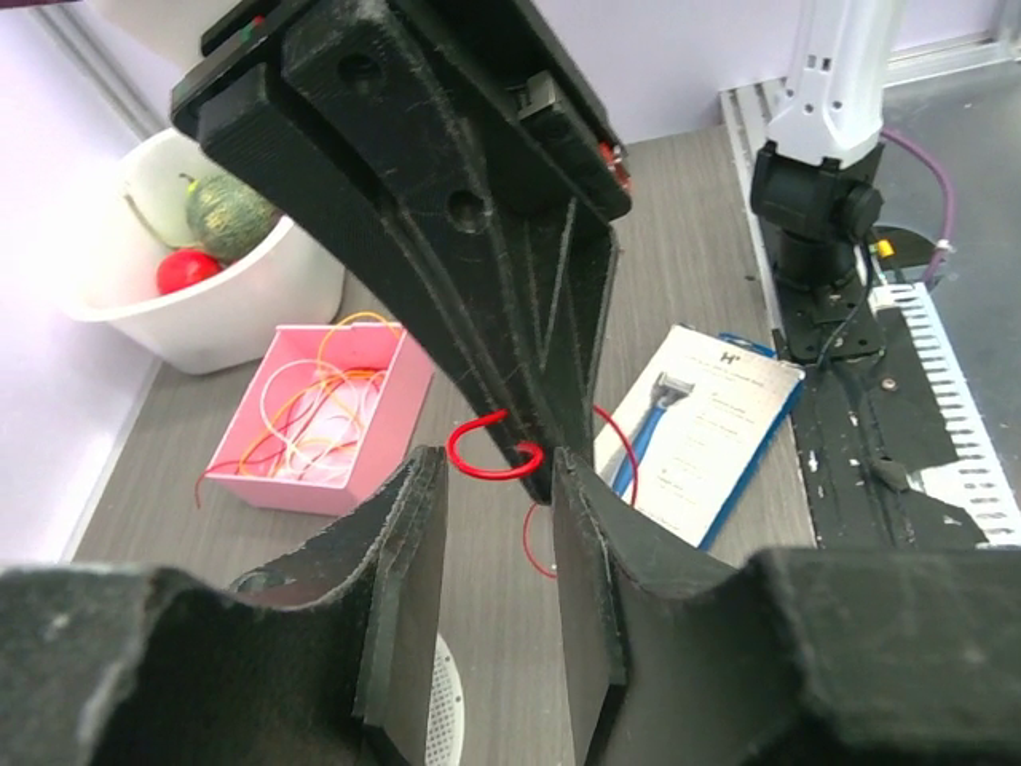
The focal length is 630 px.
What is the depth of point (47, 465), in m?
0.66
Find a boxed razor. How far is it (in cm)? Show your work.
Pixel: (699, 415)
Endpoints: (631, 389), (757, 463)
Size in pixels = √((757 − 631)² + (463 − 389)²) = 146 px
True size ≈ 11.4 cm
Distance = focal length × true size ÷ size in pixels = 630 × 11.4 ÷ 146 = 49.2 cm
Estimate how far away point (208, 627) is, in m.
0.04
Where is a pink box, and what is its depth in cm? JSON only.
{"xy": [310, 487], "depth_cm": 51.2}
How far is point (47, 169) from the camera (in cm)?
70.2
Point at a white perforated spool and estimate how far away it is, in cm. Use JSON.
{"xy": [444, 741], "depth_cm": 43.9}
